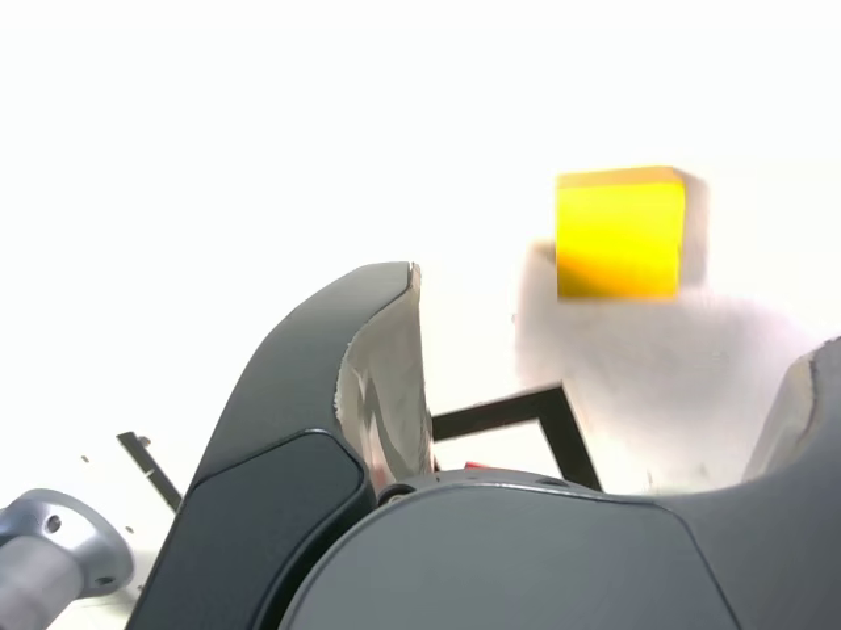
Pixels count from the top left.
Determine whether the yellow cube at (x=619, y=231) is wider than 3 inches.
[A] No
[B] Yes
A

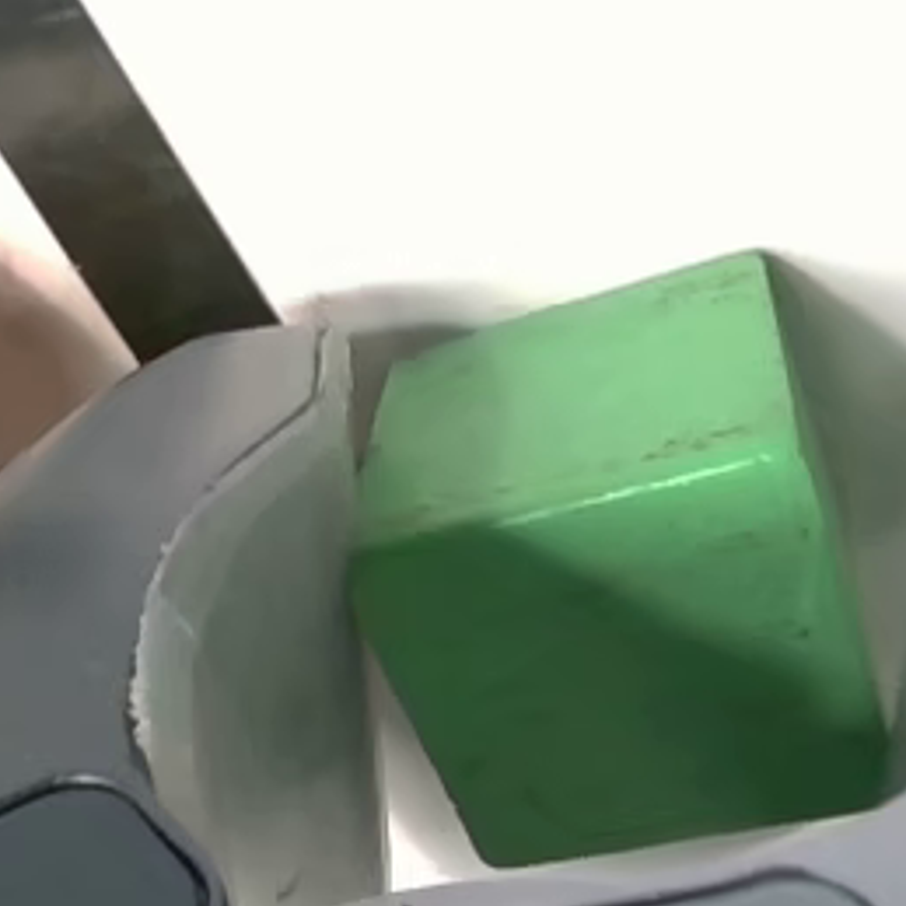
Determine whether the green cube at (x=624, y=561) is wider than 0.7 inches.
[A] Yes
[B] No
A

